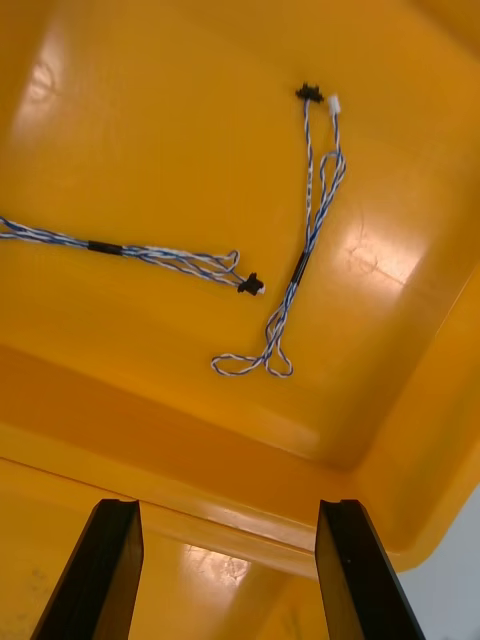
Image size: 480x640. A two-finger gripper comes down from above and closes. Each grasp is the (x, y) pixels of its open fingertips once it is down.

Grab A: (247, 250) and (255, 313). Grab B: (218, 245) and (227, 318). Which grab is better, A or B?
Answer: A

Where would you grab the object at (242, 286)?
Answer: [[251, 310], [252, 252]]

